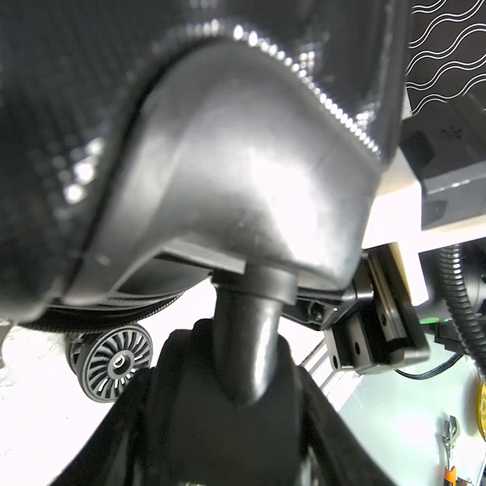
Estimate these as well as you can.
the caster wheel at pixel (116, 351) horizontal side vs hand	left
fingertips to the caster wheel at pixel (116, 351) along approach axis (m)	0.091
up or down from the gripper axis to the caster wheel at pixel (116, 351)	down
